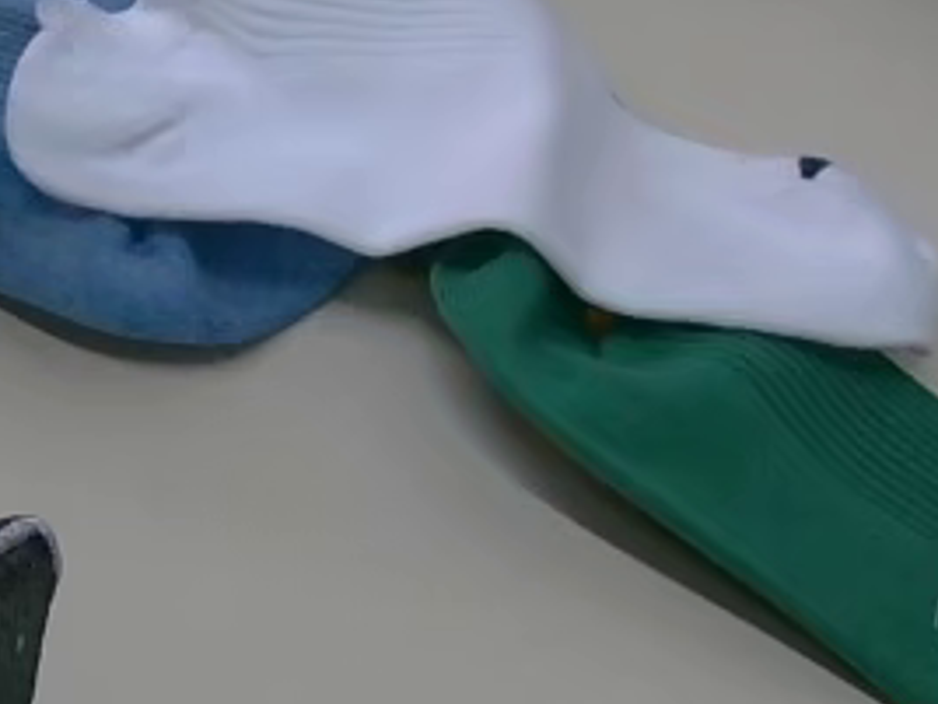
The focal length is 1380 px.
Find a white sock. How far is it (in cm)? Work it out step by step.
Pixel: (334, 75)
Edges: (39, 10), (901, 226)
Size in the image = sqrt((901 - 39)^2 + (226 - 10)^2) = 889 px
Actual size: about 18.2 cm
Depth = focal length * actual size / size in the image = 1380 * 18.2 / 889 = 28.3 cm
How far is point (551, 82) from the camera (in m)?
0.27
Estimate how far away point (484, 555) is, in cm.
22.1
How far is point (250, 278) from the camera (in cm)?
25.0
